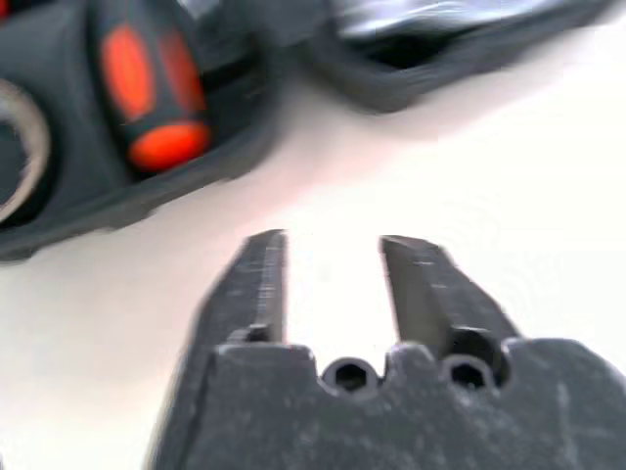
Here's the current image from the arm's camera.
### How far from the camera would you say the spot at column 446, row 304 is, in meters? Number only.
0.070

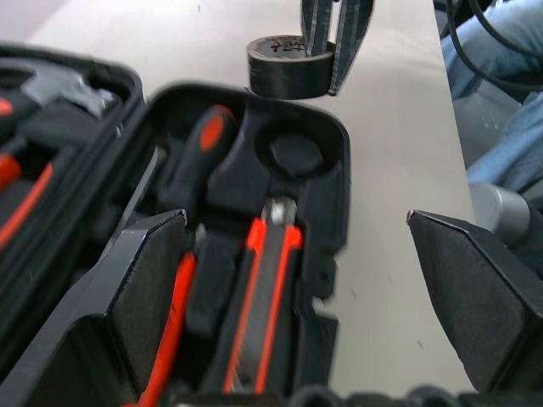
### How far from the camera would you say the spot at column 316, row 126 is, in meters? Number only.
0.237

